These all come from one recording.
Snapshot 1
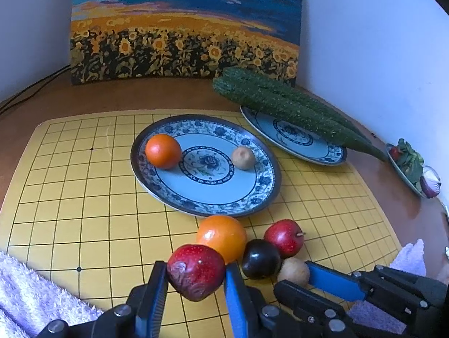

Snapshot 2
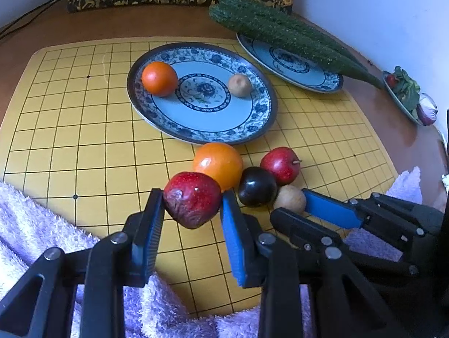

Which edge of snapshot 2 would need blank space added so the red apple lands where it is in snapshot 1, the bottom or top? Top.
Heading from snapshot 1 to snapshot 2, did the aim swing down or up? Down.
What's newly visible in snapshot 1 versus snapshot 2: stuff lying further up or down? Up.
